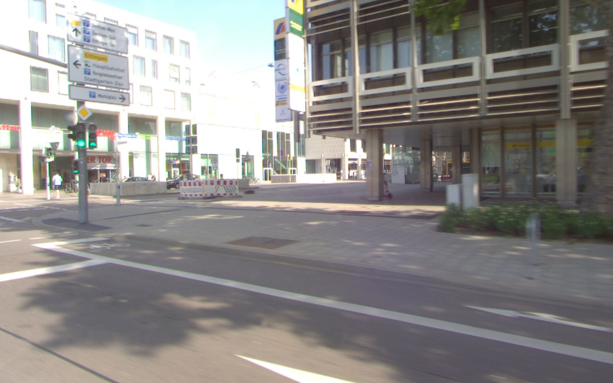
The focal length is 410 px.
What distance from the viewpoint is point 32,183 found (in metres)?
43.7

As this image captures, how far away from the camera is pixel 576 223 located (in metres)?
8.49

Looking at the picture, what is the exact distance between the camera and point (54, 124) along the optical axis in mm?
48283

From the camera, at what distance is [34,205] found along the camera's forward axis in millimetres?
22427

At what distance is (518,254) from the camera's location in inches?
289

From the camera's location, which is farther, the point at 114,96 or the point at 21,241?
the point at 114,96

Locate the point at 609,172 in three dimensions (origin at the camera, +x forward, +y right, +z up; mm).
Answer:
(8853, 6812, 399)

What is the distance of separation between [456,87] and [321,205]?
7034 millimetres

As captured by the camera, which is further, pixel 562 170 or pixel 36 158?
pixel 36 158

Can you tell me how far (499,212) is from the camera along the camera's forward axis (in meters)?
9.36

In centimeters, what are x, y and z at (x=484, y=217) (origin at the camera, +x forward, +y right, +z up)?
(958, 426, -61)

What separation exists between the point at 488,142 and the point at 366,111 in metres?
5.95

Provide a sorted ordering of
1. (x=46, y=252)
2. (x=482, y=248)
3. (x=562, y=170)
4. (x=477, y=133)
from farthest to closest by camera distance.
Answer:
(x=477, y=133) > (x=562, y=170) > (x=46, y=252) > (x=482, y=248)

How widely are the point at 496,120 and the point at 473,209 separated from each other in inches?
261

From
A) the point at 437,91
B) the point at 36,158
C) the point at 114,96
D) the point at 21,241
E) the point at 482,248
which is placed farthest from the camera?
the point at 36,158

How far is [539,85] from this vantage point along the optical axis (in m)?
13.0

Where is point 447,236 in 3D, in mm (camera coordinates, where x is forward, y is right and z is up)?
(9231, 3229, -990)

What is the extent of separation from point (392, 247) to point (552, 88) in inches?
388

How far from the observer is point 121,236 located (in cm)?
1094

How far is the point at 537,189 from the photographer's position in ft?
55.9

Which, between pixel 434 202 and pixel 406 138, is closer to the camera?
pixel 434 202

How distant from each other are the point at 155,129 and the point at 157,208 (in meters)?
43.4

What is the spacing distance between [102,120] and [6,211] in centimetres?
3706
